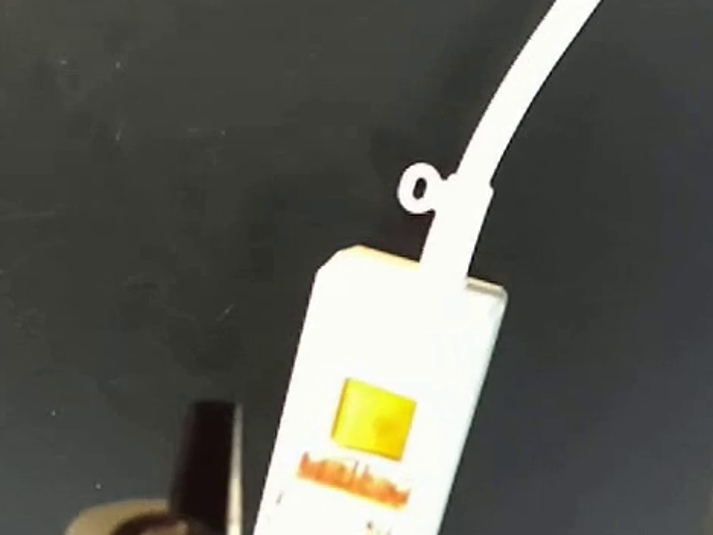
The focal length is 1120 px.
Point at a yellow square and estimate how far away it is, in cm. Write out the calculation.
Pixel: (371, 414)
Edge pixels: (338, 410), (409, 429)
Apparent span = sqrt((409 - 338)^2 + (429 - 410)^2) = 73 px
True span ≈ 2.1 cm
Depth = focal length * true span / apparent span = 1120 * 2.1 / 73 = 32.2 cm
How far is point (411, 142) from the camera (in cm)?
32.6
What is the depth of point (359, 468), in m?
0.33
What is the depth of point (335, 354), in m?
0.33
